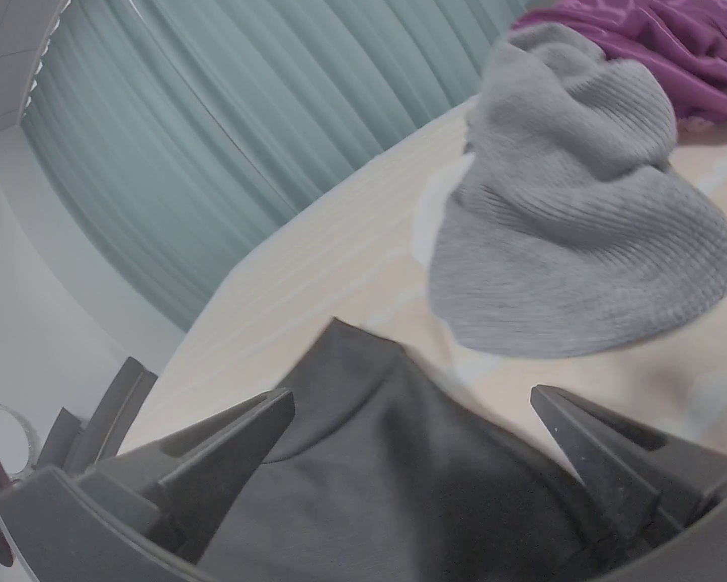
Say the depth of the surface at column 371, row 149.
117.7 cm

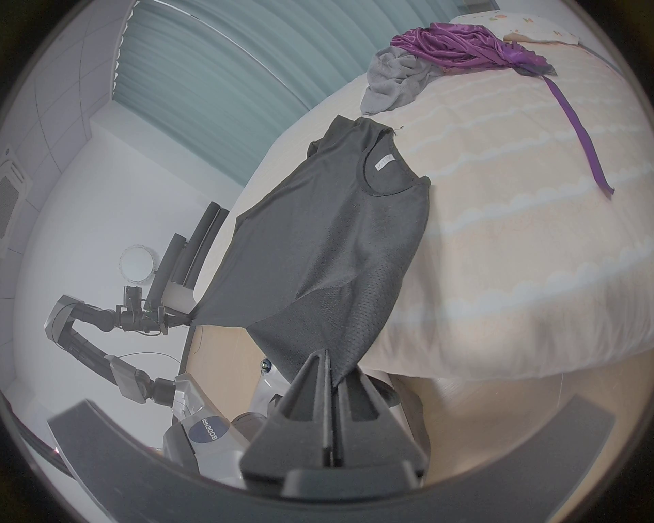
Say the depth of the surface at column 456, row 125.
17.4 cm

